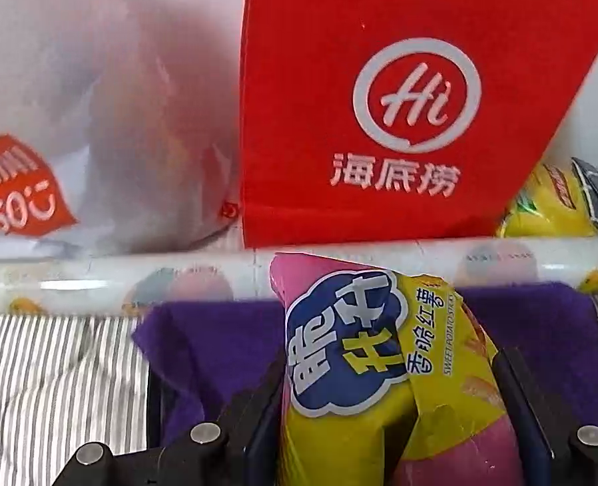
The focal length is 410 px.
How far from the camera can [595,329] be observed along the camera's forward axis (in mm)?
273

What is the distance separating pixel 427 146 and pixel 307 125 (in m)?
0.085

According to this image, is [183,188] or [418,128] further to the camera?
[183,188]

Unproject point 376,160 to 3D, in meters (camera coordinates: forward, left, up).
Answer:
(0.282, -0.054, 0.058)

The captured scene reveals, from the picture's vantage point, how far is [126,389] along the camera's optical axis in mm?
261

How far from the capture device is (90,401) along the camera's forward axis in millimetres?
251

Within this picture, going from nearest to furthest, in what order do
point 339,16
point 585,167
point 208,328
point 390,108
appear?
1. point 339,16
2. point 390,108
3. point 208,328
4. point 585,167

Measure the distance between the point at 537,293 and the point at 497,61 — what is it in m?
0.193

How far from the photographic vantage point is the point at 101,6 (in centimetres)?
19.4

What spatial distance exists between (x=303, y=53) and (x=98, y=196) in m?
0.156

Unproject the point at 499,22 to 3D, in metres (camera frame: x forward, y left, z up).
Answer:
(0.196, -0.111, 0.134)

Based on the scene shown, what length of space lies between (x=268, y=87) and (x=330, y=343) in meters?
0.190

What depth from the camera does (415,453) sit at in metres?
0.076

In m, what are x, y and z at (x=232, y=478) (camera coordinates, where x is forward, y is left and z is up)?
(0.072, 0.016, -0.046)

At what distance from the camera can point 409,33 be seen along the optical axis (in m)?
0.210

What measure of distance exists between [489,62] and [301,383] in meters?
0.226

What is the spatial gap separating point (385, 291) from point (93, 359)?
0.258 metres

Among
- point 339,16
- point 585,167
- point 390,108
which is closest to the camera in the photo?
point 339,16

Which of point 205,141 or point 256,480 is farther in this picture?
point 205,141

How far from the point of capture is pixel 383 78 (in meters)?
0.235

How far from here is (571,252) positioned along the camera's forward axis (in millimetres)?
314

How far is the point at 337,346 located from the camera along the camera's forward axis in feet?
0.307

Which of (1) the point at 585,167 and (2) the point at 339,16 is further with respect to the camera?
(1) the point at 585,167
